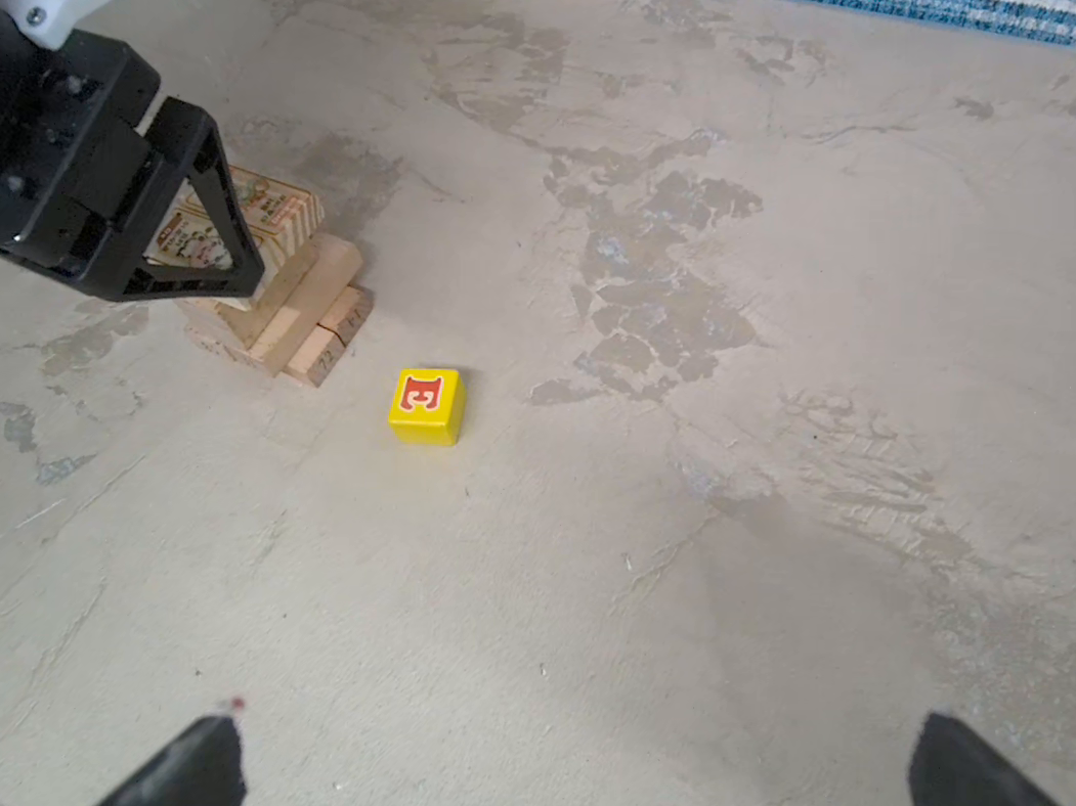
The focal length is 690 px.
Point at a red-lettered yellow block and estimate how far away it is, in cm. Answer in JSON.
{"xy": [429, 401], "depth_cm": 31.9}
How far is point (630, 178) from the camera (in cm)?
41.0
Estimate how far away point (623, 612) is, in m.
0.285
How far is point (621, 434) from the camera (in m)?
0.326
